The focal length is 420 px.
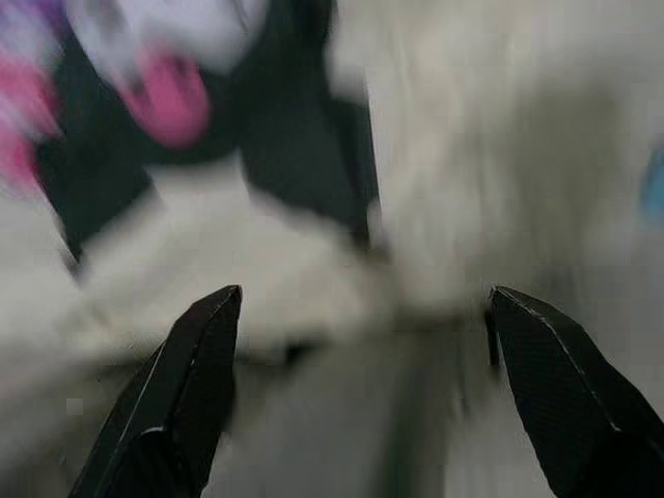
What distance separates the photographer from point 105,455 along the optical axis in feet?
0.205

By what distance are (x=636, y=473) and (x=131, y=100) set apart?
0.675ft

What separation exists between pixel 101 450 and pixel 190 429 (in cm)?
1.4

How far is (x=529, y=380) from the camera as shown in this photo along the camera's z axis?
0.092 m

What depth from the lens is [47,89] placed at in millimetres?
193

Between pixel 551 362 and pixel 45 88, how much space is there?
228 millimetres

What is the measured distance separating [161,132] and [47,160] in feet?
0.230

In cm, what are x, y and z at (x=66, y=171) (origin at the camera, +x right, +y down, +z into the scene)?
(-13.2, -3.6, 20.9)

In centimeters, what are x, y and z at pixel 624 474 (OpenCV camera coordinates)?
(4.7, 3.7, 6.8)

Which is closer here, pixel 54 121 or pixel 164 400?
pixel 164 400

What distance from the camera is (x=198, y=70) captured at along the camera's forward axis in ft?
0.566

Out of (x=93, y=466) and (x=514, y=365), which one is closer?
(x=93, y=466)

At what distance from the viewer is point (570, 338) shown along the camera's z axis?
80 mm

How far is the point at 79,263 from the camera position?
0.232 meters

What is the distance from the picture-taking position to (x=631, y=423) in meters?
0.065

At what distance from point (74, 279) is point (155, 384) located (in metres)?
0.204

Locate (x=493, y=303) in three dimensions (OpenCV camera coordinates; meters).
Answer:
(0.041, 0.015, 0.106)

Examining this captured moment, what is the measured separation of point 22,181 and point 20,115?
0.035m

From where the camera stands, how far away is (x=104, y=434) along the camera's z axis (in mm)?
66

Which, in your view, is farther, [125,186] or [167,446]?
[125,186]

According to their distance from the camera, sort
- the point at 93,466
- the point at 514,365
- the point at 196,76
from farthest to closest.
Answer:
the point at 196,76
the point at 514,365
the point at 93,466

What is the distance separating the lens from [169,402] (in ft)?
0.224

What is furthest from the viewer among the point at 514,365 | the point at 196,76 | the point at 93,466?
the point at 196,76
